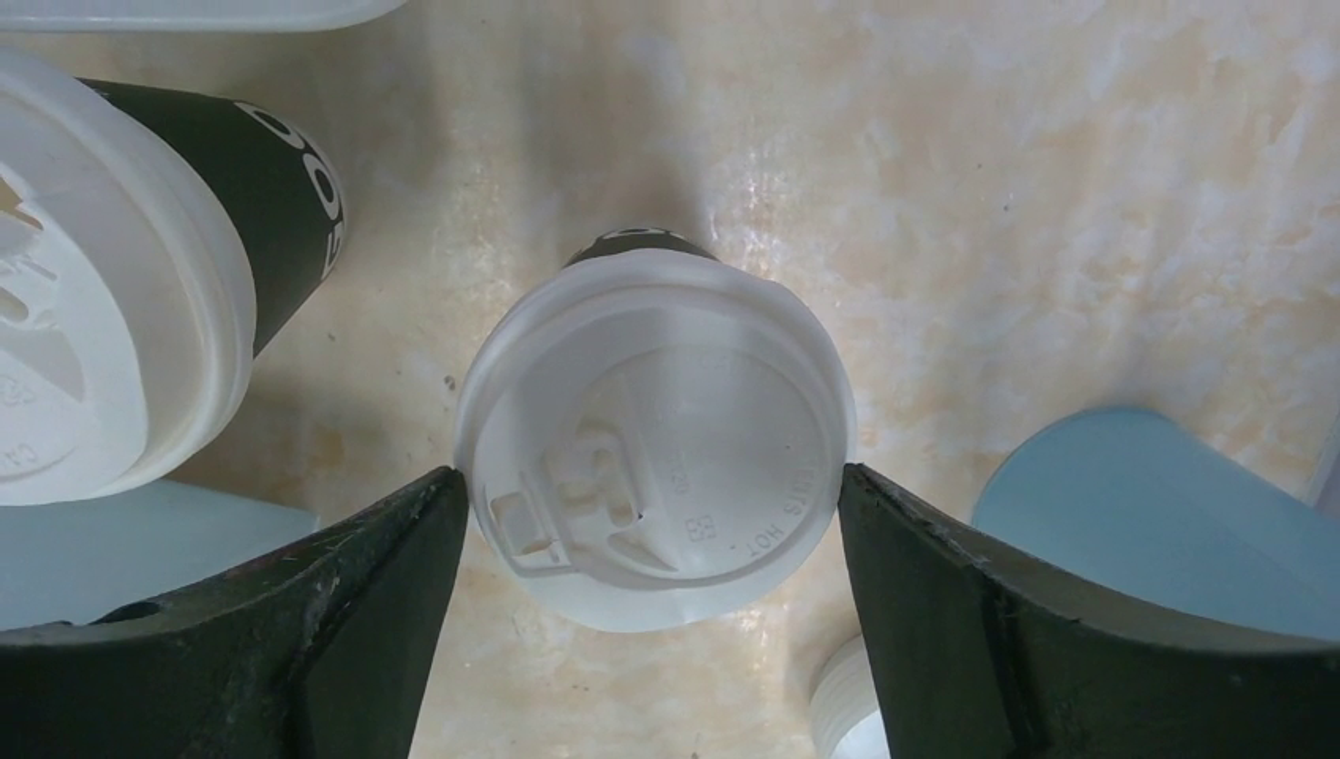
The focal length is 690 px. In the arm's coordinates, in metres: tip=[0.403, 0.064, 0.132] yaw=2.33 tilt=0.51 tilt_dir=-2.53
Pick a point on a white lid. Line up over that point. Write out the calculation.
White lid: at (658, 411)
Where the gripper would land: (652, 478)
Error right in the picture ≈ 0.001 m
Error up in the picture ≈ 0.018 m
Picture right, in the arm's axes = (cos(yaw), sin(yaw)) = (cos(2.33), sin(2.33)) = (-0.688, 0.725)
Picture up, in the arm's axes = (-sin(yaw), cos(yaw)) = (-0.725, -0.688)
Move = error right × picture right + error up × picture up = 0.001 × (-0.688, 0.725) + 0.018 × (-0.725, -0.688) = (-0.014, -0.012) m
New position = tip + move = (0.403, 0.064) + (-0.014, -0.012) = (0.389, 0.052) m
Distance to move = √((-0.014)² + (-0.012)²) = 0.018 m
Already lined up (within 0.02 m)? 0.018 < 0.02, so yes
